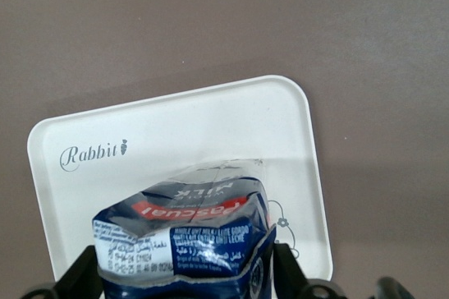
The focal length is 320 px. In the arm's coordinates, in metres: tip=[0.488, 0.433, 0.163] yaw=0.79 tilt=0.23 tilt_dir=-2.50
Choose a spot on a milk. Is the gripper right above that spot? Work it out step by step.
Milk: pixel (182, 255)
Where the gripper would land: (187, 251)
Gap right in the picture ≈ 0.011 m
Gap up in the picture ≈ 0.019 m
Picture right, in the arm's axes = (cos(yaw), sin(yaw)) = (cos(0.79), sin(0.79)) = (0.704, 0.710)
Picture up, in the arm's axes = (-sin(yaw), cos(yaw)) = (-0.710, 0.704)
Move = gap right × picture right + gap up × picture up = 0.011 × (0.704, 0.710) + 0.019 × (-0.710, 0.704) = (-0.006, 0.021) m
Target = tip + move = (0.488, 0.433) + (-0.006, 0.021) = (0.482, 0.454) m
Length of the move = √((-0.006)² + 0.021²) = 0.022 m
Lined up (within 0.02 m)? 0.022 ≥ 0.02, so no
